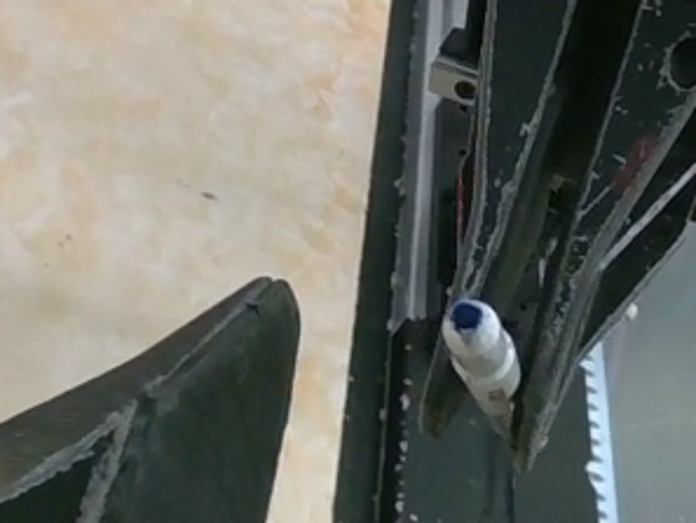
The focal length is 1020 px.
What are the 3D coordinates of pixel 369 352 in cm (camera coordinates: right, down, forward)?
(1.2, 4.5, 51.3)

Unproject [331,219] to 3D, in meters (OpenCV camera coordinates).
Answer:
(-0.007, -0.023, 0.549)

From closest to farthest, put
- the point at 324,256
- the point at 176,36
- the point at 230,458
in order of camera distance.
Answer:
the point at 230,458, the point at 324,256, the point at 176,36

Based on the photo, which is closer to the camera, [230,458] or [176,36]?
[230,458]

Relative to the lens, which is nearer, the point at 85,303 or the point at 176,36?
the point at 85,303

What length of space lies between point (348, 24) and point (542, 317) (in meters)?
0.495

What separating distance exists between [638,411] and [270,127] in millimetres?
261

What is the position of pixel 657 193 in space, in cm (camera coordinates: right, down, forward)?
(6.4, -1.4, 20.1)

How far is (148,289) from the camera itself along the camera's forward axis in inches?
18.65

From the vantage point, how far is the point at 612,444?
1.789 feet

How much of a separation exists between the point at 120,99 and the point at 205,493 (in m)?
0.433

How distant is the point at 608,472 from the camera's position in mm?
532

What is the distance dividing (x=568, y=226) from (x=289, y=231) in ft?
1.167

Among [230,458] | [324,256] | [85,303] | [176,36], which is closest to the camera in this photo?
[230,458]

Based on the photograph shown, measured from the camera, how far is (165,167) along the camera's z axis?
1.692ft

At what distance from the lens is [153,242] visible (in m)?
0.488

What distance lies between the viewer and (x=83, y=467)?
0.303 ft

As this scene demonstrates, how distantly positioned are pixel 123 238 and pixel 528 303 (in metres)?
0.325

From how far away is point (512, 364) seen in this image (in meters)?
0.179

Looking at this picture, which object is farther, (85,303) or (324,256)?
(324,256)

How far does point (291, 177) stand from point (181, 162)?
2.37 inches

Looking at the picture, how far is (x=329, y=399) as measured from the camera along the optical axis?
0.486 m

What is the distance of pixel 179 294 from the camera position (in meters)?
0.481
